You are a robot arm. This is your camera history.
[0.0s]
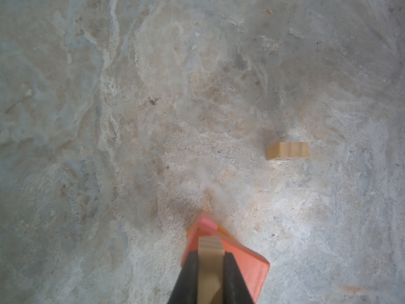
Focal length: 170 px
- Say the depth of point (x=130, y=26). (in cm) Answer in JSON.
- {"value_cm": 20.8}
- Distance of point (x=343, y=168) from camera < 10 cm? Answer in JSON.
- {"value": false}
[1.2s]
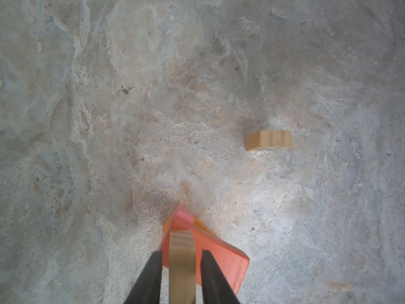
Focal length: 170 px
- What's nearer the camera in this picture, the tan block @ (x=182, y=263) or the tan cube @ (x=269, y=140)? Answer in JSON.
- {"value": "tan block"}
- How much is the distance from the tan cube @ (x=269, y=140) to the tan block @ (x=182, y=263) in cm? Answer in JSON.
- {"value_cm": 12.3}
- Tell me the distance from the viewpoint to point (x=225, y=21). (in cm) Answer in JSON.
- {"value_cm": 20.5}
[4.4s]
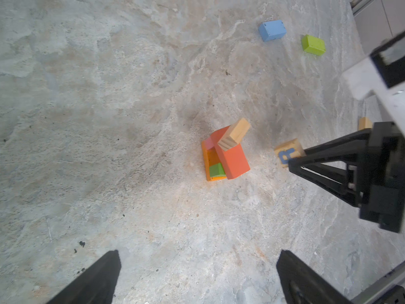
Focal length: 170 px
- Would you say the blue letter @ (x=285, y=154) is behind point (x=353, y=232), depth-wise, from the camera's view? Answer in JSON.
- {"value": false}
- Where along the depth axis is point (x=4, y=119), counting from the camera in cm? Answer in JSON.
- {"value_cm": 18.3}
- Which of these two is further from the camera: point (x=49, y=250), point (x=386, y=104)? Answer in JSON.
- {"value": "point (x=49, y=250)"}
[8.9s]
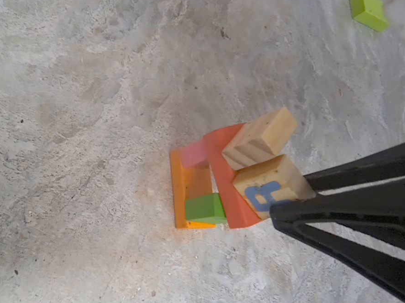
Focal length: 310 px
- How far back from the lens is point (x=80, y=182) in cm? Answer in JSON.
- {"value_cm": 19.9}
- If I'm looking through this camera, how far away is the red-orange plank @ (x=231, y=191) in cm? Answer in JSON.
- {"value_cm": 20.9}
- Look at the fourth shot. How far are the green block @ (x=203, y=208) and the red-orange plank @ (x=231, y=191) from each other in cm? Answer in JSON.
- {"value_cm": 2.4}
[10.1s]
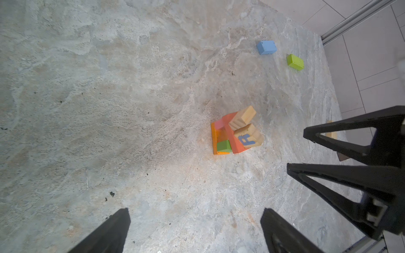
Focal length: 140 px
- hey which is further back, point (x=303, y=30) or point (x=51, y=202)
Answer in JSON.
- {"value": "point (x=303, y=30)"}
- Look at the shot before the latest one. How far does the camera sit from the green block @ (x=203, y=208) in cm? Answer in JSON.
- {"value_cm": 22.0}
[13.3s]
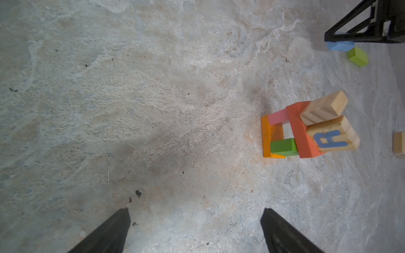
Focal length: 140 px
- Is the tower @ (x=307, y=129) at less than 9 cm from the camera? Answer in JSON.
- {"value": false}
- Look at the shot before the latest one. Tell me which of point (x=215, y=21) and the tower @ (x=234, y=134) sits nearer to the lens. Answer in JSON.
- {"value": "tower @ (x=234, y=134)"}
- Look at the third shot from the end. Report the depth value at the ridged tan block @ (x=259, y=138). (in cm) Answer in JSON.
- {"value_cm": 18.5}
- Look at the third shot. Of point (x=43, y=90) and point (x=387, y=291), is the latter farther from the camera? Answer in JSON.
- {"value": true}
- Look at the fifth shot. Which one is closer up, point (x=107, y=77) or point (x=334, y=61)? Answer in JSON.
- {"value": "point (x=107, y=77)"}
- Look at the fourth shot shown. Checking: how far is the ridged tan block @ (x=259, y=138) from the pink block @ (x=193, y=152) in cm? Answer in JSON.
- {"value_cm": 6.1}
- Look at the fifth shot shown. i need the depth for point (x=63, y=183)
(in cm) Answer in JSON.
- {"value_cm": 17.3}
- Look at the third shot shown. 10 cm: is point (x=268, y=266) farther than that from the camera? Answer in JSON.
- {"value": true}
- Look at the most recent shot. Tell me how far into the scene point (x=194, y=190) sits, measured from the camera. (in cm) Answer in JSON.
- {"value_cm": 16.4}
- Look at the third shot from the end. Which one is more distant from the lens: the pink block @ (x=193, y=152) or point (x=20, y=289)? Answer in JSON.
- {"value": "pink block @ (x=193, y=152)"}
